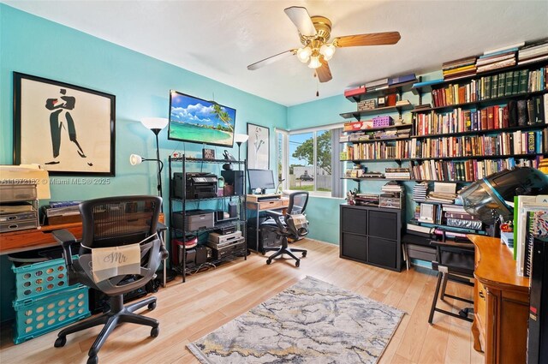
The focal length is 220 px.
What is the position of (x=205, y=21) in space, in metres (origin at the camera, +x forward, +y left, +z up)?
(2.02, 0.62, 1.44)

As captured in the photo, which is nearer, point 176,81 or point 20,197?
point 20,197

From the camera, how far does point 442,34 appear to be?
2154mm

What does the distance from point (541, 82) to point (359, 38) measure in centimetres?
196

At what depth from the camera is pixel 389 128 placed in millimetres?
3137

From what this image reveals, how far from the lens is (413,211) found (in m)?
3.11

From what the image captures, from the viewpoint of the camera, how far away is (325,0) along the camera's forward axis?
5.67 ft

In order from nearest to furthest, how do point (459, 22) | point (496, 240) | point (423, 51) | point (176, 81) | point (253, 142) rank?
point (496, 240) → point (459, 22) → point (423, 51) → point (176, 81) → point (253, 142)

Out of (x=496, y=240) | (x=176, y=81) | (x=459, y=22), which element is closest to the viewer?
(x=496, y=240)

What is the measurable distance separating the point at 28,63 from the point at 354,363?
3513mm

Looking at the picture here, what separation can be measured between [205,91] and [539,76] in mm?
3714

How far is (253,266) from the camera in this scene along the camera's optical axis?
119 inches

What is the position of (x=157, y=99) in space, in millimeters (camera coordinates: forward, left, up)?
(2762, 1442, 1014)

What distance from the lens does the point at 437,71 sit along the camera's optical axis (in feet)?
9.51

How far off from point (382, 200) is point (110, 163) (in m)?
3.36

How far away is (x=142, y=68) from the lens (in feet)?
8.59

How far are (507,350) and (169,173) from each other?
3.05 m

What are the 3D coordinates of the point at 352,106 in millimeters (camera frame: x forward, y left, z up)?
(3717, -1301, 1251)

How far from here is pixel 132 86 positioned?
255cm

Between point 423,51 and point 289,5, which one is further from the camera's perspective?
point 423,51

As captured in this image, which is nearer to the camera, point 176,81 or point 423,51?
point 423,51

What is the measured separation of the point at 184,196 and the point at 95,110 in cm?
124

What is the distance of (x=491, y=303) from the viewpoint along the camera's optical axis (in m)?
1.05
